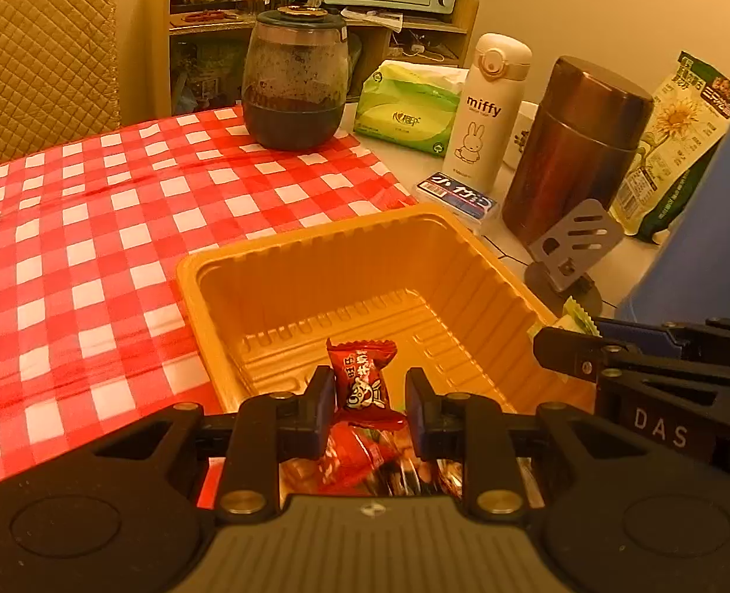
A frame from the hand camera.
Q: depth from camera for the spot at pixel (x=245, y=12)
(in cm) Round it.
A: about 88 cm
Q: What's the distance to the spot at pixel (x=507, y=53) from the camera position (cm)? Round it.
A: about 38 cm
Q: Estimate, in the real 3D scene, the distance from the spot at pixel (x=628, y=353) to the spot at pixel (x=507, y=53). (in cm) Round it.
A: about 36 cm
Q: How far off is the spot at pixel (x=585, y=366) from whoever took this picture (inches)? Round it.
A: about 6 in
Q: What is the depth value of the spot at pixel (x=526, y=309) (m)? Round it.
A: about 0.29 m
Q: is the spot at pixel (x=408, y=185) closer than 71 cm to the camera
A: yes
